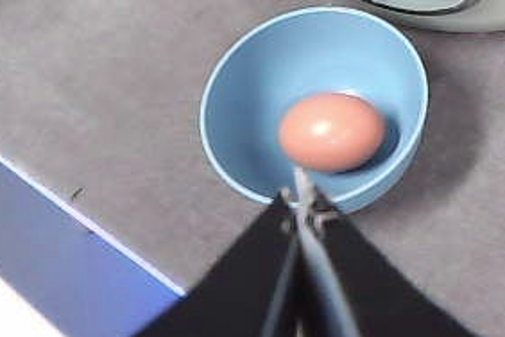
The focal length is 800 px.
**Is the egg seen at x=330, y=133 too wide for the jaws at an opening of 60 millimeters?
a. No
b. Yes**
a

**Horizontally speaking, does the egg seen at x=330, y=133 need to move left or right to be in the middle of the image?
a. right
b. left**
b

